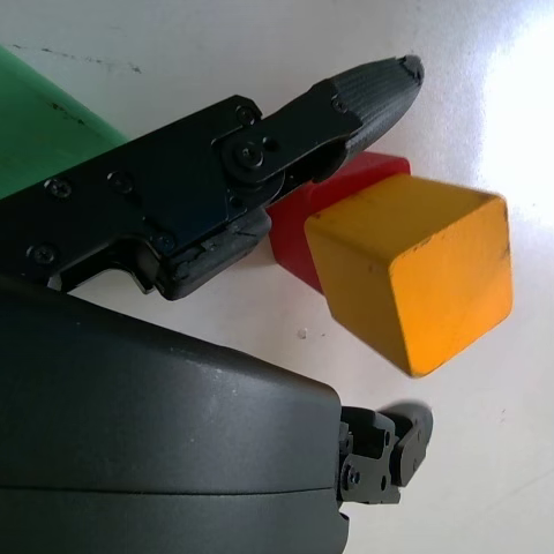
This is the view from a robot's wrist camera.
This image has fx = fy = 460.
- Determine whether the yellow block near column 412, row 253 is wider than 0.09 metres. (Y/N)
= N.
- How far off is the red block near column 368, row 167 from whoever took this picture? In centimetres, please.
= 17.1
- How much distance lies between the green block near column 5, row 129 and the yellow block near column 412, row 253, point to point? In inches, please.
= 4.5
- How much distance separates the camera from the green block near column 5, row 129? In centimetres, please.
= 11.7
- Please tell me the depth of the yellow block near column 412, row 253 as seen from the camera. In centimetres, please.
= 13.0
